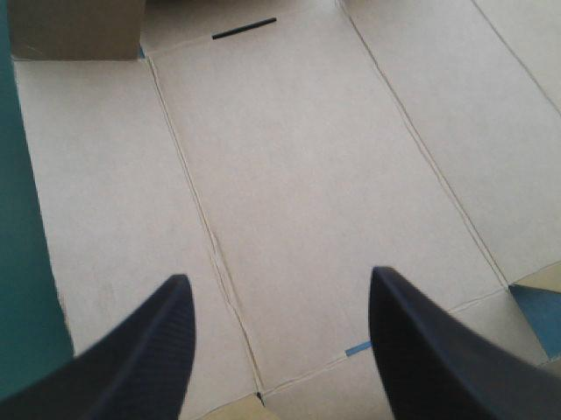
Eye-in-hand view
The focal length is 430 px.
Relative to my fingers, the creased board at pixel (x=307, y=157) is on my right.
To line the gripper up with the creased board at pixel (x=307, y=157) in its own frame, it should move 2.4 centimetres right and 2.5 centimetres down.
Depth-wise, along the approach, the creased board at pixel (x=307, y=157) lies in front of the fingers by 22.0 centimetres.
